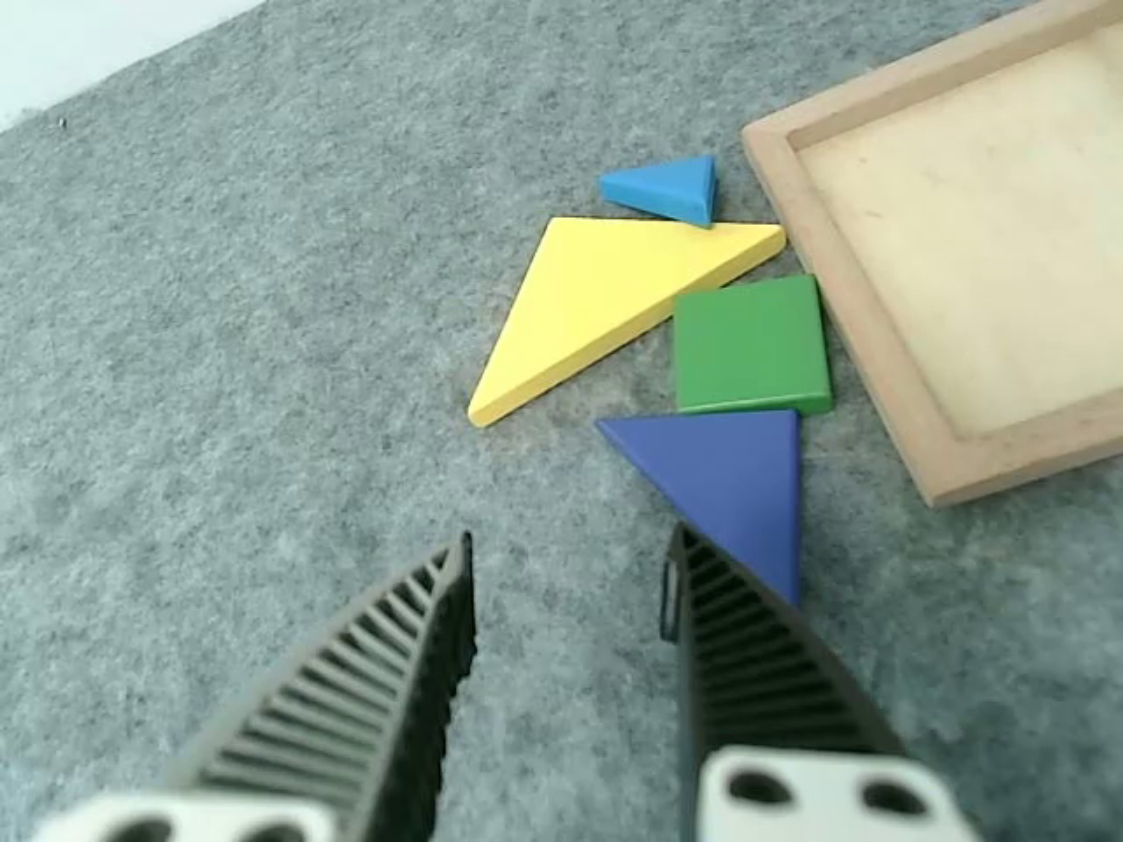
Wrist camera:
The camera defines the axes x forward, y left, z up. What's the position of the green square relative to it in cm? (18.2, -4.4, 1.8)
